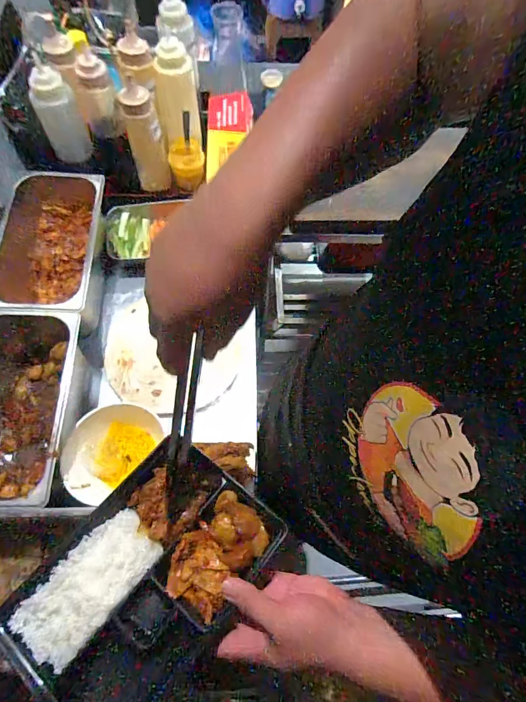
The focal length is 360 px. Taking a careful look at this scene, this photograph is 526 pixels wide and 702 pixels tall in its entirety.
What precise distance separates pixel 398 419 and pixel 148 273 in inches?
10.08

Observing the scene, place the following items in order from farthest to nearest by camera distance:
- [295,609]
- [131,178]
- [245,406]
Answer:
1. [131,178]
2. [245,406]
3. [295,609]

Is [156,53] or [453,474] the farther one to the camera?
[156,53]

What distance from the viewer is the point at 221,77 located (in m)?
1.14

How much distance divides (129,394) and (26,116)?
0.55 m

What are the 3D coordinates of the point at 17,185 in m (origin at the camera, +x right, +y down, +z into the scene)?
(-0.485, -0.320, 0.743)

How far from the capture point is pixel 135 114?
29.41 inches

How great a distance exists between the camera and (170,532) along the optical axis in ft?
1.31

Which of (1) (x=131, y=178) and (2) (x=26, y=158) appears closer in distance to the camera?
(2) (x=26, y=158)

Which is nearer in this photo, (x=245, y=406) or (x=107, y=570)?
(x=107, y=570)

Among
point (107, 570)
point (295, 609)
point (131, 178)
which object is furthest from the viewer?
point (131, 178)

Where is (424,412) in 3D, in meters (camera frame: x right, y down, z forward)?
(0.098, 0.039, 0.221)

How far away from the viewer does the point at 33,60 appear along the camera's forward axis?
68.7cm

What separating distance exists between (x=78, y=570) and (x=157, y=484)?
0.386 ft

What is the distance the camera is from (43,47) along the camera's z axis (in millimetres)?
723

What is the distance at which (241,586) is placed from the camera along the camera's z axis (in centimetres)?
34.5

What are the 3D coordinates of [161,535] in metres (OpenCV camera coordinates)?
(-0.117, 0.213, 0.397)

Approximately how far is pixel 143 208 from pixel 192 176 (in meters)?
0.13

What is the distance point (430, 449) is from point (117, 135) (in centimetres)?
83.9

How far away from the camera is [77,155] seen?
78.4cm

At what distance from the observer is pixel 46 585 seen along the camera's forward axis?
1.177 feet

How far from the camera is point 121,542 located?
1.274 feet

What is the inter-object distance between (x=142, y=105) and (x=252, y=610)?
2.778 ft
